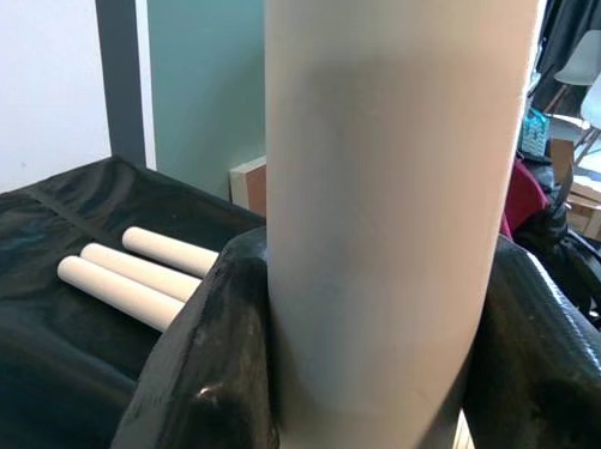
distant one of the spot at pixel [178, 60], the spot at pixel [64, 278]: spot at pixel [178, 60]
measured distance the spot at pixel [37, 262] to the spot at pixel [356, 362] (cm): 51
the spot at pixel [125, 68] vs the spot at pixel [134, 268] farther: spot at pixel [125, 68]
